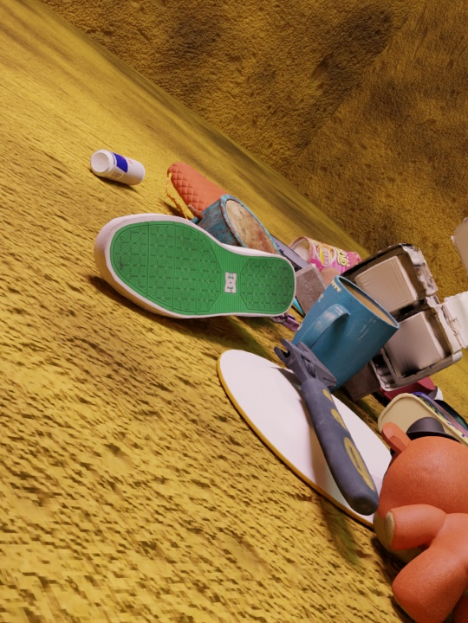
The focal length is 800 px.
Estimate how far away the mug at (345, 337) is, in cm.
80.9
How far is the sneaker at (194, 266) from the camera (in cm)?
71.9
